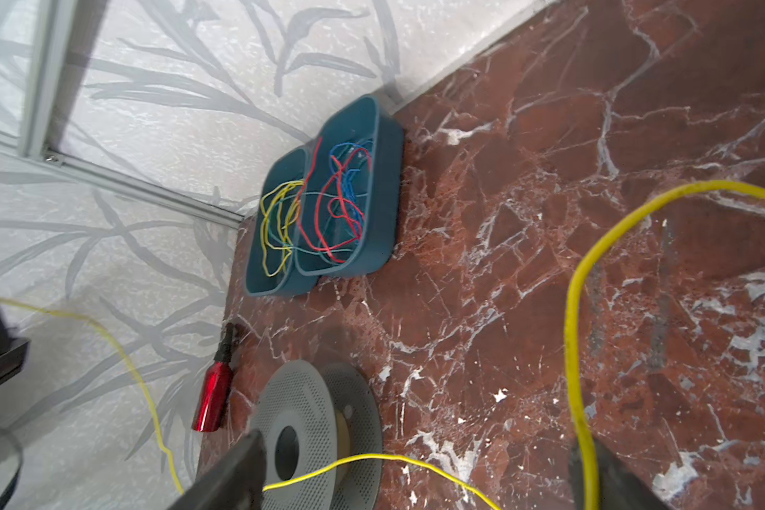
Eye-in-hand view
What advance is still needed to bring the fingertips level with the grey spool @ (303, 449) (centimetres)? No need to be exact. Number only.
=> 20
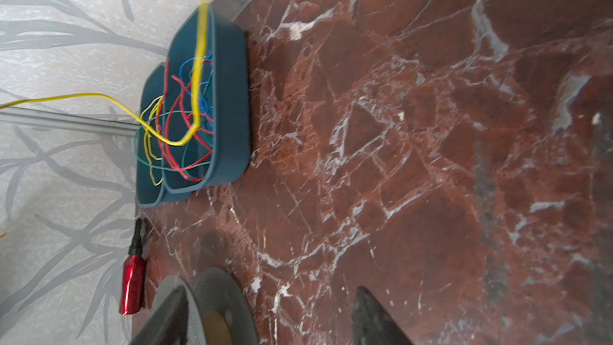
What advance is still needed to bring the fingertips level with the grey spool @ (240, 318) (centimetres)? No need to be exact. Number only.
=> 16
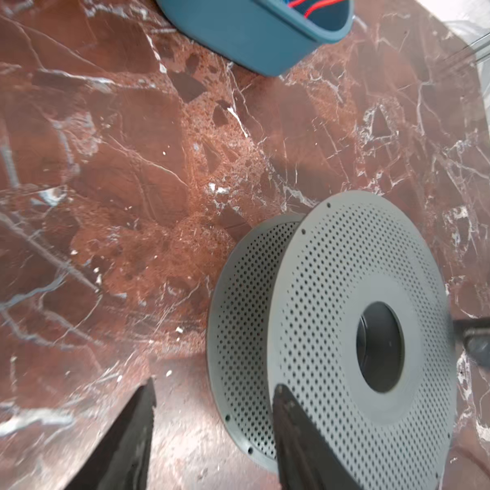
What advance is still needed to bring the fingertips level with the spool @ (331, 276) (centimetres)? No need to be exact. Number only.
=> 8
